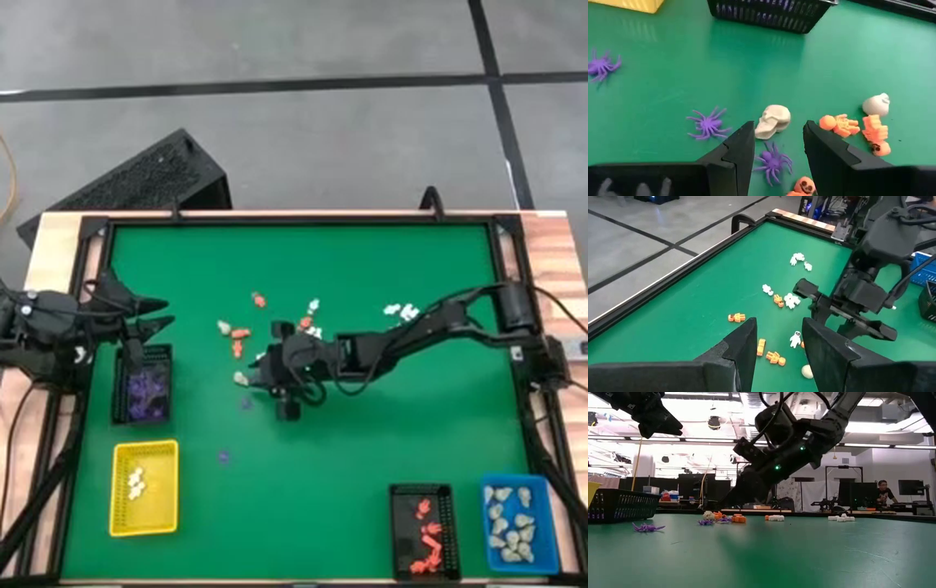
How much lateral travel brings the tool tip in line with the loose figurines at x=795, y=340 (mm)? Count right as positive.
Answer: 54
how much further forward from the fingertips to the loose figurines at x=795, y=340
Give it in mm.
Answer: 209
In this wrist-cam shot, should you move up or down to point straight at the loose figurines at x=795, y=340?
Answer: down
